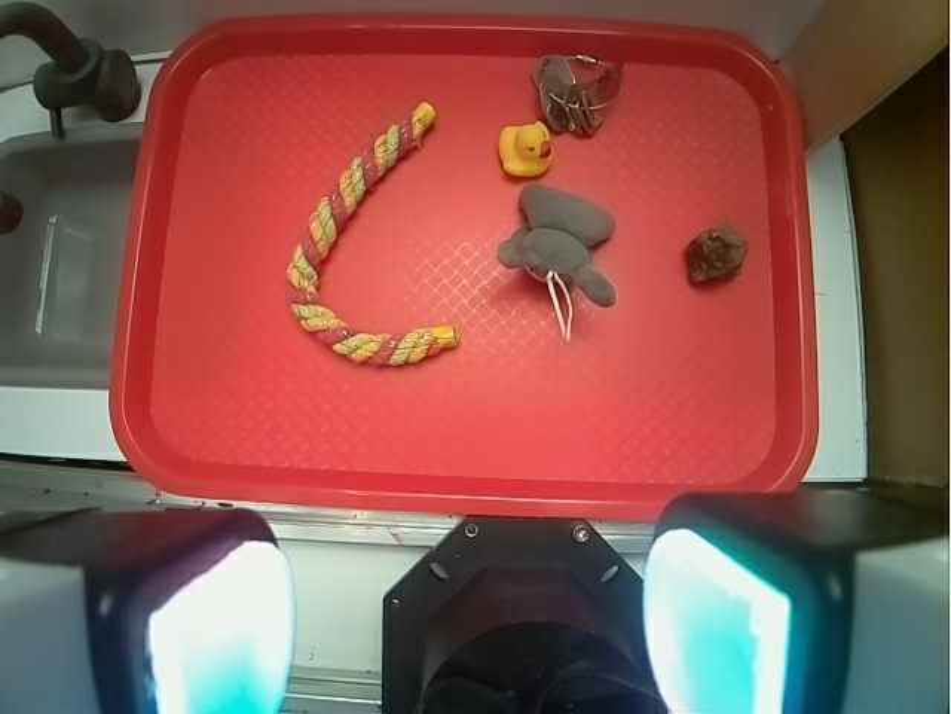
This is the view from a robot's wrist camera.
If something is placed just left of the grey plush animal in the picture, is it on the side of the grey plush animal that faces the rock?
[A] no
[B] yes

A

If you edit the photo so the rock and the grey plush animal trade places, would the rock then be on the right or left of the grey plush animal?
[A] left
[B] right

A

